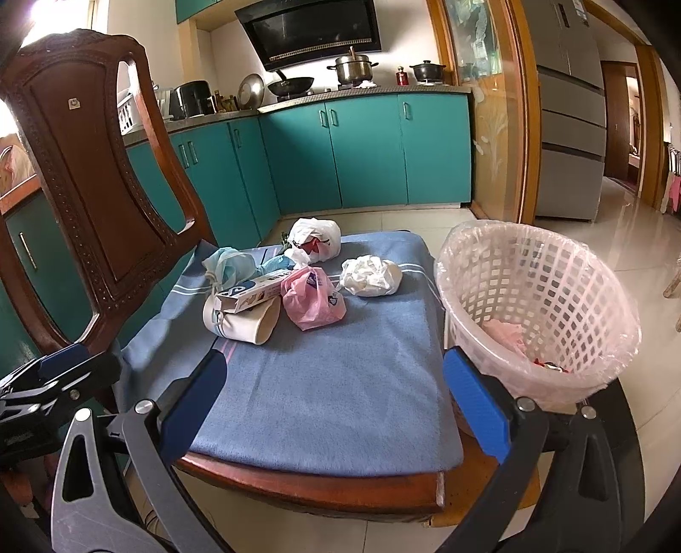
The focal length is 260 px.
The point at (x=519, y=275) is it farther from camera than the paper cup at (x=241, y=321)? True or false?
True.

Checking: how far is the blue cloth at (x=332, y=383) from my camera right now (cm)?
23.7 cm.

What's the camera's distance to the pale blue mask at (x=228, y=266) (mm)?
316 mm.

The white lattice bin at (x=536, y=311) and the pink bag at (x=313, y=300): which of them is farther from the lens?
The white lattice bin.

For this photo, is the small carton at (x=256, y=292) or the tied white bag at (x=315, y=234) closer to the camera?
The small carton.

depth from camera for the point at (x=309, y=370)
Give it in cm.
25.4 cm.

